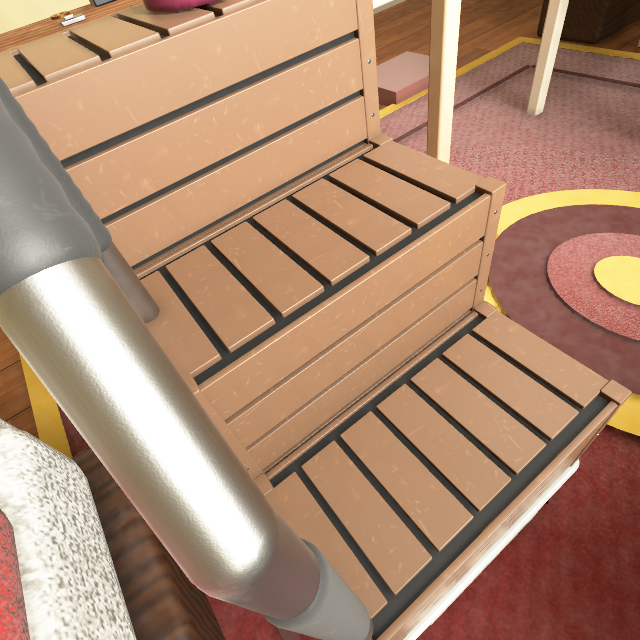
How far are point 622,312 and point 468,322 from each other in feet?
2.086

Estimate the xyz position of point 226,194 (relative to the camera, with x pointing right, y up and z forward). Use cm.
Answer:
(-13.5, 18.2, 58.4)

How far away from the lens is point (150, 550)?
67.1 cm

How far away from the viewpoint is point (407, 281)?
531 millimetres

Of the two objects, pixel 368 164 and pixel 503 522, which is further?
pixel 368 164

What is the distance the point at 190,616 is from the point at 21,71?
0.761m

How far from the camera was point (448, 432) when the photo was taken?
57.2cm

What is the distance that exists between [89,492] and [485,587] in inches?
29.60

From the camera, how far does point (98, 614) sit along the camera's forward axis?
1.672 feet

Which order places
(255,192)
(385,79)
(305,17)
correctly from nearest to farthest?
(305,17) < (255,192) < (385,79)

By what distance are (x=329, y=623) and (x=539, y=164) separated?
1.816 m

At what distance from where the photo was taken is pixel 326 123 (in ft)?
2.027

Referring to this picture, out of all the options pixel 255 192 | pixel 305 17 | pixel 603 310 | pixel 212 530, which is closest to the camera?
pixel 212 530

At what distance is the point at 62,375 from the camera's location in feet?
0.354

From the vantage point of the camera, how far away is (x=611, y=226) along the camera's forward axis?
1.261 m

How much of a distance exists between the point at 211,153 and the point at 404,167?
282 mm

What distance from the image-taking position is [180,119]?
1.618 ft

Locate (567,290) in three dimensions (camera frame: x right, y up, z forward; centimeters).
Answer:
(68.9, 8.2, 112.2)

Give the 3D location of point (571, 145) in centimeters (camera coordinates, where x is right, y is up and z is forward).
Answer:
(103.0, 71.5, 165.2)

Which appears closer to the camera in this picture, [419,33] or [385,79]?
[385,79]

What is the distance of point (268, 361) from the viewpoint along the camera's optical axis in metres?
0.451

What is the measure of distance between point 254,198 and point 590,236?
1.122 meters

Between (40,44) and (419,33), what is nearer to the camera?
(40,44)
